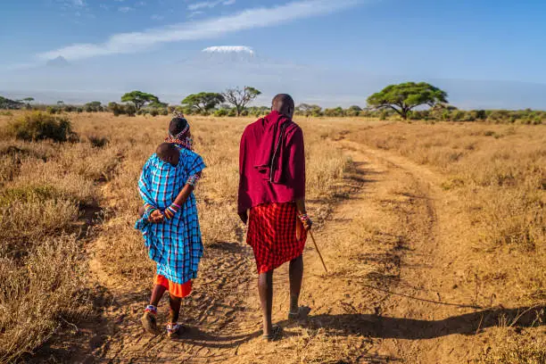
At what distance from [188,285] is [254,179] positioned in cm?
106

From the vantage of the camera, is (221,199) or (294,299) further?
(221,199)

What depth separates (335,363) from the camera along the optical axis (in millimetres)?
2719

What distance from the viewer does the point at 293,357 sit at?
2764 mm

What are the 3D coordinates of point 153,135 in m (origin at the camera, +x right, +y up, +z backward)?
(-5.34, 2.09, -15.01)

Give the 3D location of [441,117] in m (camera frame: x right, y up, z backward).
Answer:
(19.54, 7.52, -39.16)

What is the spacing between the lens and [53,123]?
39.7 ft

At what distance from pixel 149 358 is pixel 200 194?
4363 millimetres

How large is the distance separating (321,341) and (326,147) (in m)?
10.4

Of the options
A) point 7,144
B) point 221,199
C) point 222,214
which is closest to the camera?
point 222,214

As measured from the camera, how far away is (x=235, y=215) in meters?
5.97

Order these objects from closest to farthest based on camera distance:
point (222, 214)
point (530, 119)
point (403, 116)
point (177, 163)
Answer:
point (177, 163) < point (222, 214) < point (530, 119) < point (403, 116)

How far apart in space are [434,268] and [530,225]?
1859 mm

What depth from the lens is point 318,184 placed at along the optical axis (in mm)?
7730

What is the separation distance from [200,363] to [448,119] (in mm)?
40138

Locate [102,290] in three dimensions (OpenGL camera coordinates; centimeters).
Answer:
(-183, -116, -361)

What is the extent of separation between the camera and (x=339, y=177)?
8.80 meters

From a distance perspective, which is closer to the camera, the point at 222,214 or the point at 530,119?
the point at 222,214

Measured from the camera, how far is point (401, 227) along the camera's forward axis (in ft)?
19.0

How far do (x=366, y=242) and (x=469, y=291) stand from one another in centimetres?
152

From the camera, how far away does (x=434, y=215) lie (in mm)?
6500

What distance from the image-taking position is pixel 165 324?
10.5 feet

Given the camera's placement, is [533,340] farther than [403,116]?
No
